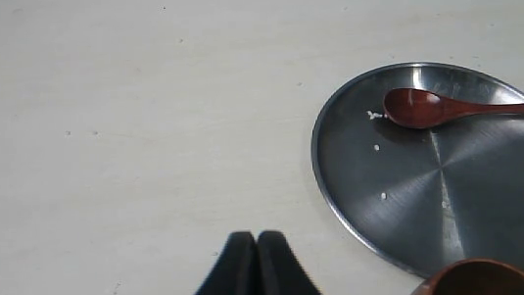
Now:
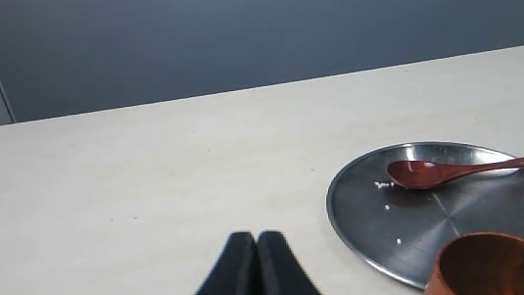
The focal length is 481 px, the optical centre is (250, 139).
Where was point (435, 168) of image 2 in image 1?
[438, 103]
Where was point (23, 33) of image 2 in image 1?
out of view
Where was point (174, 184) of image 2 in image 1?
[140, 88]
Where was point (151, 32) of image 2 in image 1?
out of view
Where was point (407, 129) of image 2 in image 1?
[413, 32]
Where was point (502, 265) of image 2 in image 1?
[495, 284]
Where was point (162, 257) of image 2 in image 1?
[125, 192]
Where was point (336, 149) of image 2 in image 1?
[329, 54]
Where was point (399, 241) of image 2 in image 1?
[383, 196]
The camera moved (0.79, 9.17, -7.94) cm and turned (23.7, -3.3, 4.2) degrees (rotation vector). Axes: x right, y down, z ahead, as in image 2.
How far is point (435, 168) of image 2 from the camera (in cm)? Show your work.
Same point in image 1: (438, 103)
Lens distortion: small
With the camera's turn undone = (438, 103) rotated by (-23.7, 3.3, -4.2) degrees = (486, 294)
Parallax in y = 294 - 168 = 126 px
Pixels from centre = 294 - 139 = 155 px
Depth = (focal length * move down - pixels from centre * move ahead) / parallax = (481 * 9.17 - 155 * (-7.94)) / 126 = (4410.77 - (-1230.7)) / 126 = 5641.47 / 126 = 44.8 cm
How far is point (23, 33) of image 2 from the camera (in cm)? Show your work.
Same point in image 1: out of view, so can't triangulate
Depth by eye ≈ 85.3 cm
